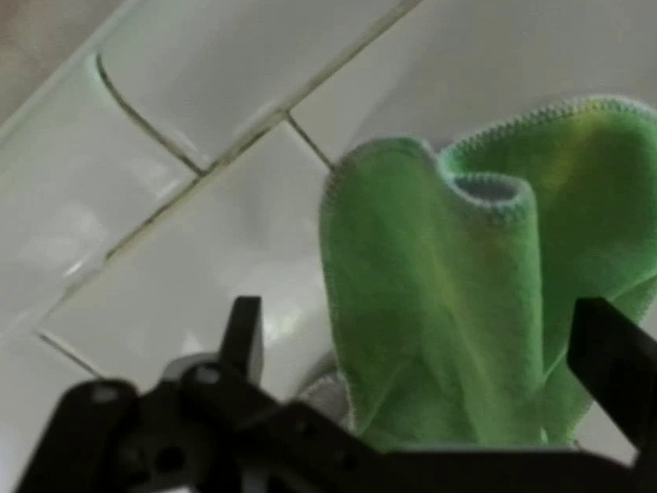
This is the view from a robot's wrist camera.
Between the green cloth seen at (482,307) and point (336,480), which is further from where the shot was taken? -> green cloth seen at (482,307)
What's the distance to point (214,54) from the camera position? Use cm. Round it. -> 15
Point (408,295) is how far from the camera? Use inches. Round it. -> 7
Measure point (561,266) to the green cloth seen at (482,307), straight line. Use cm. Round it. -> 3
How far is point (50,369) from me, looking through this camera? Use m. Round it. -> 0.20
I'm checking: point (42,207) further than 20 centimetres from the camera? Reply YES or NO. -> NO
